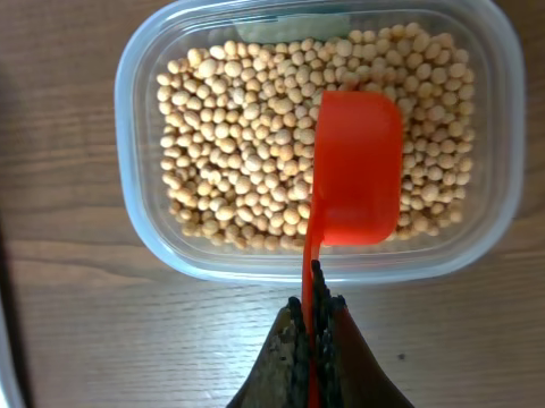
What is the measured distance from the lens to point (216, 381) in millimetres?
244

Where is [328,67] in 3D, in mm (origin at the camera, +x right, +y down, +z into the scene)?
(25, -60, 160)

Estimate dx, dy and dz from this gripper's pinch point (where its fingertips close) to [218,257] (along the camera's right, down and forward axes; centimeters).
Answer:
(-3.0, -1.1, 6.8)

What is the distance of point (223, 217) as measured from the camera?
0.166 metres

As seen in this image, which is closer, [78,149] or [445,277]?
[445,277]

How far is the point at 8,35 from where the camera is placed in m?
0.238

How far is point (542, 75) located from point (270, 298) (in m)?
0.201

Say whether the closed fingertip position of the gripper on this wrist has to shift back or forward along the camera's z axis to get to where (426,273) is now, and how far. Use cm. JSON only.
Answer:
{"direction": "forward", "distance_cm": 5.1}

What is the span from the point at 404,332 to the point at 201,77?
0.598 ft

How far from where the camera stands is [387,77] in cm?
15.3

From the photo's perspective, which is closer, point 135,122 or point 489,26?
point 489,26

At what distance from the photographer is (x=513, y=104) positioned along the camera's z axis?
13.0 cm

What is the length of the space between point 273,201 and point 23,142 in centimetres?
18.1

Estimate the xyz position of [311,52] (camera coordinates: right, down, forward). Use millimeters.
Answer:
(17, -67, 160)

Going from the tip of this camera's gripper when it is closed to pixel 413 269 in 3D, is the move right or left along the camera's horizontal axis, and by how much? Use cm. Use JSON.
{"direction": "right", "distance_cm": 5.1}

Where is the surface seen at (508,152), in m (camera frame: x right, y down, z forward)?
(0.090, -0.020, 0.133)

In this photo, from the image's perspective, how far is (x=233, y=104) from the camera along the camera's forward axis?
16.7 cm

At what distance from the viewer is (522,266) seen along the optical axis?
0.659 feet

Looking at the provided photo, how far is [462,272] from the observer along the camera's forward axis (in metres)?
0.207

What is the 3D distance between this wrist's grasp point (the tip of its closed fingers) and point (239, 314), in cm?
14.8

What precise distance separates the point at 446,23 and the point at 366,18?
3.2 centimetres

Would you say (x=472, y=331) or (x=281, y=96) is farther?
(x=472, y=331)

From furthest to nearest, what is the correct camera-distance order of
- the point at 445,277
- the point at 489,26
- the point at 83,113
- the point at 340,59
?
the point at 83,113 > the point at 445,277 > the point at 340,59 > the point at 489,26

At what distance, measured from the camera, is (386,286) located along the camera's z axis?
0.217m

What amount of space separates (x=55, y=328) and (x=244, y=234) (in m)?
0.176

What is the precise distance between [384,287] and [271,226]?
0.305ft

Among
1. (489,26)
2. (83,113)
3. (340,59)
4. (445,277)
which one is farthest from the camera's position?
(83,113)
